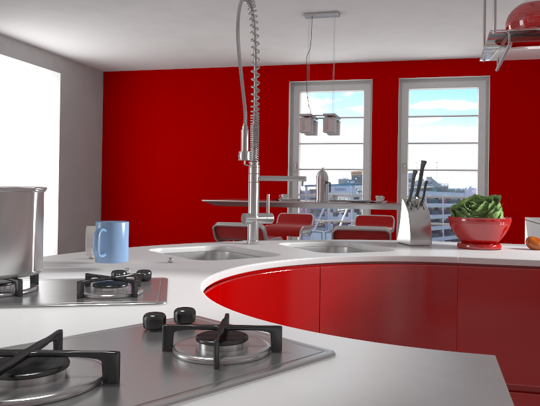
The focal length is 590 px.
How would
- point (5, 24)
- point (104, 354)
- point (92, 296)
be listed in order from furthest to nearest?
point (5, 24), point (92, 296), point (104, 354)

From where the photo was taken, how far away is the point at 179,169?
24.4 ft

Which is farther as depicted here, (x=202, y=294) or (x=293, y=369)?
(x=202, y=294)

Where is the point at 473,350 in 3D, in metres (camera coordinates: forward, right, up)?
(1.87, 0.65, -0.47)

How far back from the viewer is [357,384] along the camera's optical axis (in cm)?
62

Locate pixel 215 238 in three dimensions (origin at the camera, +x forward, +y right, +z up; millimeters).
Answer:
(4268, -389, -258)

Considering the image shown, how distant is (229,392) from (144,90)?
732cm

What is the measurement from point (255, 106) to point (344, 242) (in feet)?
2.15

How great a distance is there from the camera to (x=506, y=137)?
639cm

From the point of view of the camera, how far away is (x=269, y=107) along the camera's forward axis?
7.12 meters

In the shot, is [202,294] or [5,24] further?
[5,24]

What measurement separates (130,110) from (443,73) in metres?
3.92

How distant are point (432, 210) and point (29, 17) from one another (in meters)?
4.62

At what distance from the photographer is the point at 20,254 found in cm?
109

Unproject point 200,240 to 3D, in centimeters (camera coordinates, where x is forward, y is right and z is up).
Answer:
(739, -87, -46)

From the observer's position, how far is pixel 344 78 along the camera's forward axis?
22.5 feet

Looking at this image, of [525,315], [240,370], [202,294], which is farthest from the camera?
[525,315]

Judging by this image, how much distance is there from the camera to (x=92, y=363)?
0.65 meters

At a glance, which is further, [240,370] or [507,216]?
[507,216]

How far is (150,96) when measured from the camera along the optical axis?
24.7 feet

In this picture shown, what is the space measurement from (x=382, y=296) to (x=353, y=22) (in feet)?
12.7

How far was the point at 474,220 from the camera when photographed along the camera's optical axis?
2081 millimetres

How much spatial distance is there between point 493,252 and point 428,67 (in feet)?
16.4
